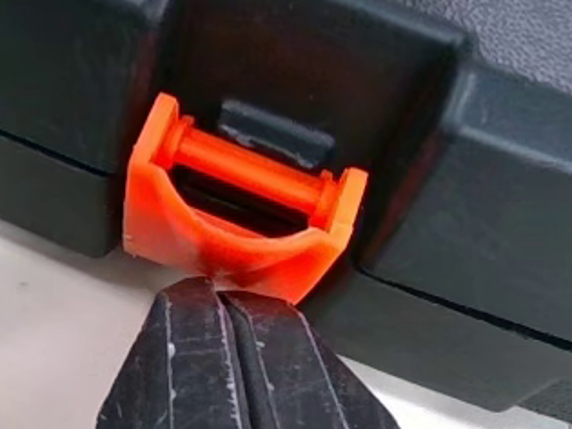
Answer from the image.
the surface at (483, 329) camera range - 10.2cm.
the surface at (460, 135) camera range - 8.2cm.
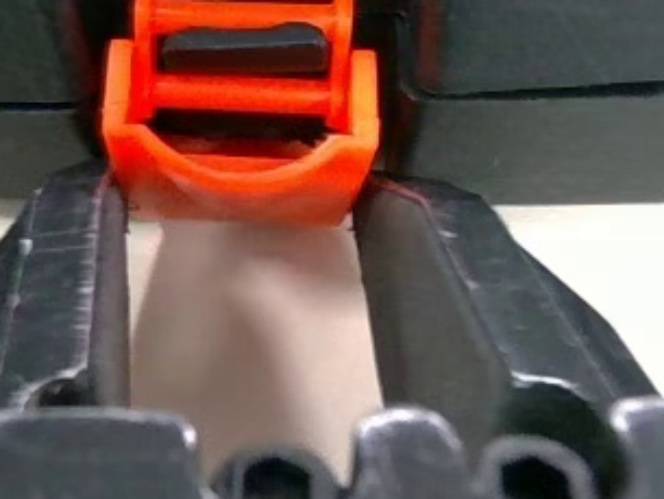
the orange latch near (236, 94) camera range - 8.5cm.
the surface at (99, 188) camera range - 8.6cm.
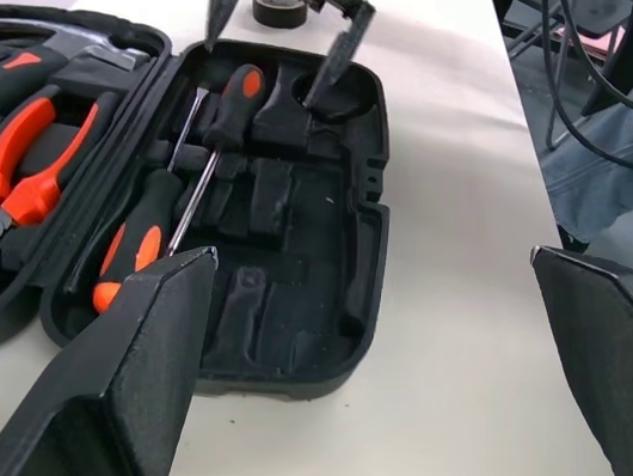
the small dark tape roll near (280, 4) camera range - 40.4cm.
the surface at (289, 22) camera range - 40.8cm.
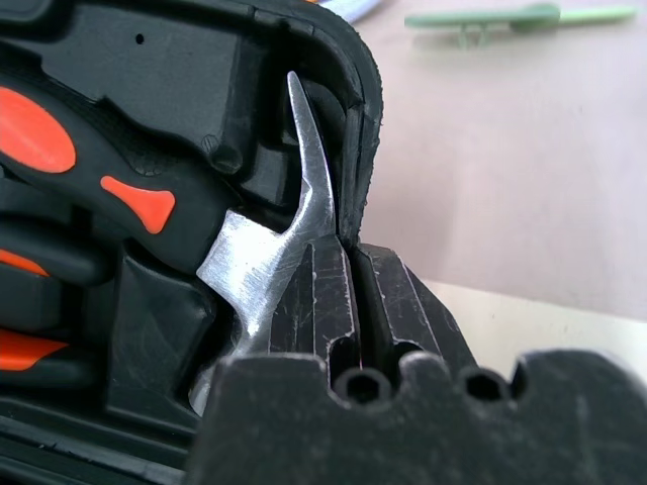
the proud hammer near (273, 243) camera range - 11.8cm.
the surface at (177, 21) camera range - 11.5cm.
